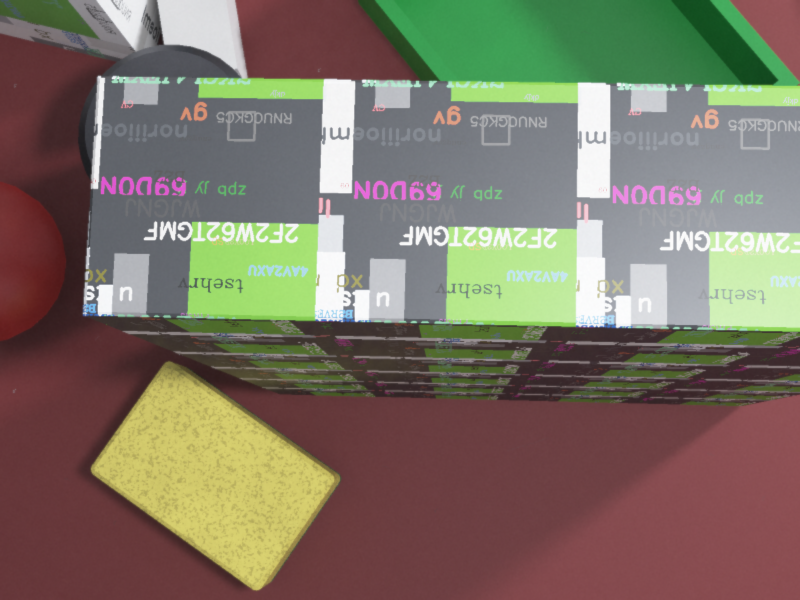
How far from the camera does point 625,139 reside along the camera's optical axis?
10.76 inches

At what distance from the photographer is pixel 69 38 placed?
59.3cm

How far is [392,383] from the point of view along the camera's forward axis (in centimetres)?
48.2

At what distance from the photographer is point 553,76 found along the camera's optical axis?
0.601 meters

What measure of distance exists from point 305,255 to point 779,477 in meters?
0.372

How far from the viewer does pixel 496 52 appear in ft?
1.980

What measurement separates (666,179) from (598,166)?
15 millimetres

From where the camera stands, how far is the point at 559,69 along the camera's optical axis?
1.972 ft

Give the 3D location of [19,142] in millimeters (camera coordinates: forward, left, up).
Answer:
(611, 189, 78)

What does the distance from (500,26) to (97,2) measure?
0.643ft

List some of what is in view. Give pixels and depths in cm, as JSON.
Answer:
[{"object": "sponge", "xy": [216, 475], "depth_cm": 54.7}]

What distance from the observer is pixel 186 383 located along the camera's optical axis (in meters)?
0.552

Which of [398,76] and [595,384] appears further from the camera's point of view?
[398,76]

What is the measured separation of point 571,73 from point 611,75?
19 millimetres

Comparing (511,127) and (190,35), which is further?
(190,35)

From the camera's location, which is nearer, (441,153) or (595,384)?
(441,153)

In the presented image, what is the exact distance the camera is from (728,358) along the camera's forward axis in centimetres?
33.5

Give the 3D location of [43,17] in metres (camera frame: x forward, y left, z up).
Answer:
(0.568, 0.164, 0.130)
